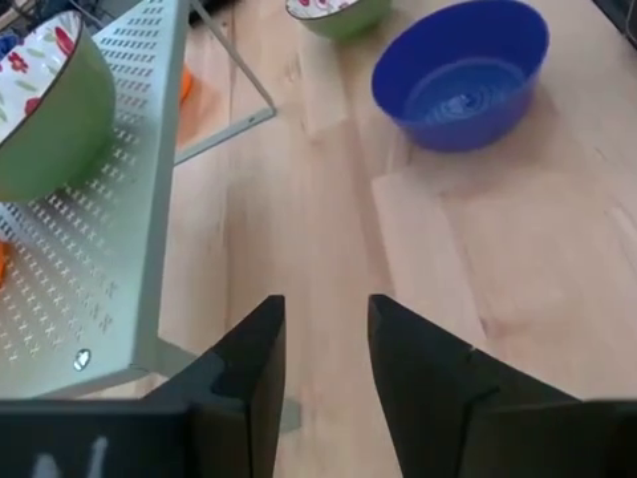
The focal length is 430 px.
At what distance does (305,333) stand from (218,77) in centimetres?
36.8

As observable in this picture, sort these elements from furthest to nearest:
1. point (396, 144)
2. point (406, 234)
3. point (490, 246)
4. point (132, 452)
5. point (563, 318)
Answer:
point (396, 144)
point (406, 234)
point (490, 246)
point (563, 318)
point (132, 452)

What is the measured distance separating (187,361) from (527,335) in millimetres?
185

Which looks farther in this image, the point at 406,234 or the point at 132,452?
the point at 406,234

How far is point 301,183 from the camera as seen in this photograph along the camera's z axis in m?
0.379

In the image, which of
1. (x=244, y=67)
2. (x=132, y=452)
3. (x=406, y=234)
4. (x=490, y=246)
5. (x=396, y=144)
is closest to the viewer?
(x=132, y=452)

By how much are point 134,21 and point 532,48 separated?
294 millimetres

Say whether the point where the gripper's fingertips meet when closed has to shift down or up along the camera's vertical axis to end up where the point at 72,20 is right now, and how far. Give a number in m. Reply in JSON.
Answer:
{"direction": "up", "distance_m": 0.139}

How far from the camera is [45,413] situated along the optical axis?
33mm

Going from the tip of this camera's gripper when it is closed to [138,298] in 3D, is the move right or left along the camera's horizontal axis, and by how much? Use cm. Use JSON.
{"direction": "left", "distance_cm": 7.7}

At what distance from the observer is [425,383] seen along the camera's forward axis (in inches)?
2.84

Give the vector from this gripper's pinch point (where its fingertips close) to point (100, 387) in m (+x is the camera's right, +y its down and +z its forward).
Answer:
(-0.092, 0.040, 0.058)

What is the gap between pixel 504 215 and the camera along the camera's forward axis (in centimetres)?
28.9

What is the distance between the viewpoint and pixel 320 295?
0.315 m

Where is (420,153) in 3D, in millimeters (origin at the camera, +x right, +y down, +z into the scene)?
(79, -67, 343)

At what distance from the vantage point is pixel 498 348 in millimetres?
250

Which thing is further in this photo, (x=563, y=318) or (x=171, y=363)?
(x=563, y=318)

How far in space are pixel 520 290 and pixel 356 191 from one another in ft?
0.470

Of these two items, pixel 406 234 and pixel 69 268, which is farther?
pixel 406 234

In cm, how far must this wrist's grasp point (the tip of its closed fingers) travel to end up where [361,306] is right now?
19.2

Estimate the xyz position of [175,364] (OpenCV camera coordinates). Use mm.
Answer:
(-62, 55, 182)

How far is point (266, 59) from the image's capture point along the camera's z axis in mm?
503

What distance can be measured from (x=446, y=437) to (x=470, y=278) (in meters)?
0.225

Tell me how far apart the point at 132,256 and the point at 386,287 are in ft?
0.565

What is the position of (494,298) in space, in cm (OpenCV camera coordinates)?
(10.5, 3.6, 26.5)

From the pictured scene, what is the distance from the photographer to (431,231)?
304mm

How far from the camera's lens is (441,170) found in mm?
327
